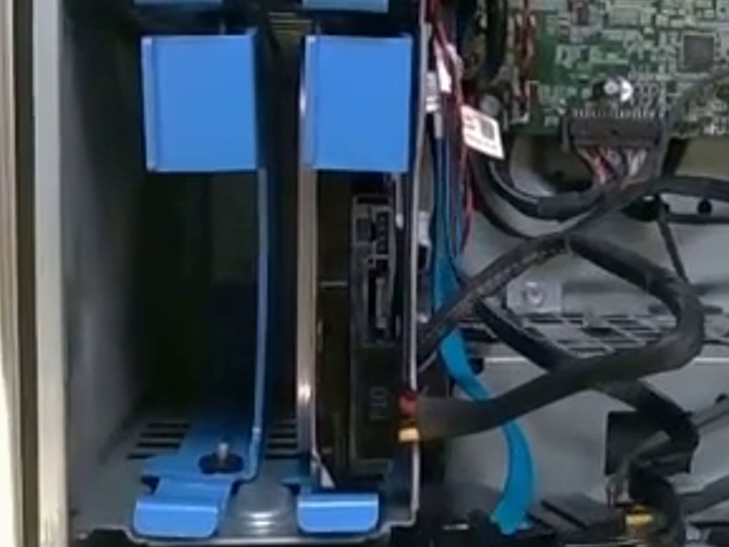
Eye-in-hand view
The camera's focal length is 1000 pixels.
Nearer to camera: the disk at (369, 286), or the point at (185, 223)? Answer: disk at (369, 286)
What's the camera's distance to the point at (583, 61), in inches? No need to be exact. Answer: 13
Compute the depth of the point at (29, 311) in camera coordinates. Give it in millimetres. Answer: 188
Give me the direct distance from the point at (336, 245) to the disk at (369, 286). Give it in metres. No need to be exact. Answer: 0.01
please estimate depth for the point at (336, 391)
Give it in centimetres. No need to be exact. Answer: 21
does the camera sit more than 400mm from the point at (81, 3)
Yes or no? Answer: No.
